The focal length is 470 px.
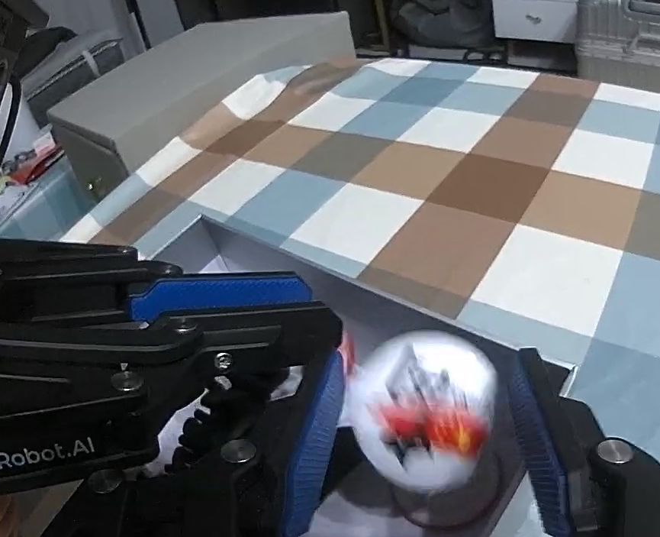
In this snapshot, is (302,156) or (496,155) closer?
(496,155)

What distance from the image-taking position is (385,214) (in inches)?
11.51

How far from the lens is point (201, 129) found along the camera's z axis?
46.8 cm

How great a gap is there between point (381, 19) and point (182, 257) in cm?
194.4

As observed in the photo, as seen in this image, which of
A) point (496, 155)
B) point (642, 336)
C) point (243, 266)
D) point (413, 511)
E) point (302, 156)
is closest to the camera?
point (413, 511)

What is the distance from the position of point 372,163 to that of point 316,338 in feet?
0.760

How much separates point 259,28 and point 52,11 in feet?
9.394

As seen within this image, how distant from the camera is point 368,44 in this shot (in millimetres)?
1936

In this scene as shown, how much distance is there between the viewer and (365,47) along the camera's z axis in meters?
1.923

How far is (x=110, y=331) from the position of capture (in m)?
0.101

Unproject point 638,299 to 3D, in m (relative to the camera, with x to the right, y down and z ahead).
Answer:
(0.146, 0.017, 0.191)

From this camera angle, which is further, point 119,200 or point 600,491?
point 119,200

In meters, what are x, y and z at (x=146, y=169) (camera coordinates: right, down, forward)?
(-0.186, -0.093, 0.437)

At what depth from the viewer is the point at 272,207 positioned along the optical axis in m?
0.333

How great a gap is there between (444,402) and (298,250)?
7.20 inches

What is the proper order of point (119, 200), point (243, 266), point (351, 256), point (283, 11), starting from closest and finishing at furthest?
point (243, 266) → point (351, 256) → point (119, 200) → point (283, 11)

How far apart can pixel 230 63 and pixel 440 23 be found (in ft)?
4.736

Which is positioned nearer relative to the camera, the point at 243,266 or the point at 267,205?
the point at 243,266

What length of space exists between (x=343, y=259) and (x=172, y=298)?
0.476 ft

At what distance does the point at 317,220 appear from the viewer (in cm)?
30.7

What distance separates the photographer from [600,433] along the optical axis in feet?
0.248

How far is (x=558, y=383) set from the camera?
11.3 centimetres

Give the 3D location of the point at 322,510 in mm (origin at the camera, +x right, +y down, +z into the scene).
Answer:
(-7, 93, 166)
